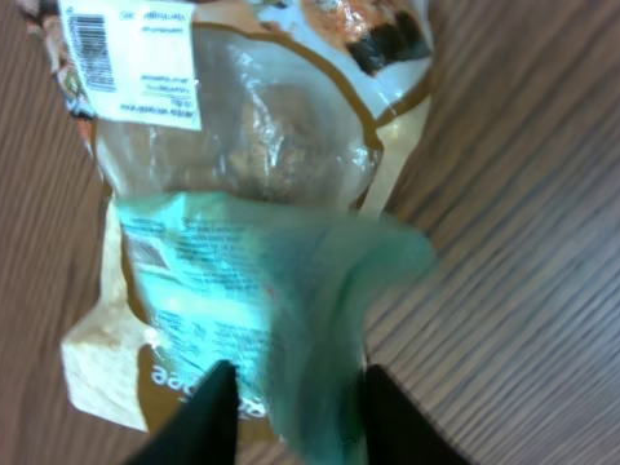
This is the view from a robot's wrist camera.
Find the depth of the white barcode label at (93, 51). Give it in mm. Digits only.
=> 140
Out of the spot at pixel (1, 434) and the spot at pixel (606, 251), which is closer in?
=> spot at pixel (606, 251)
Which object, the spot at pixel (412, 277) or the spot at pixel (120, 439), has more distance to the camera?
=> spot at pixel (120, 439)
Find the depth of the spot at pixel (102, 328). Give it in mm. Digits only.
=> 195
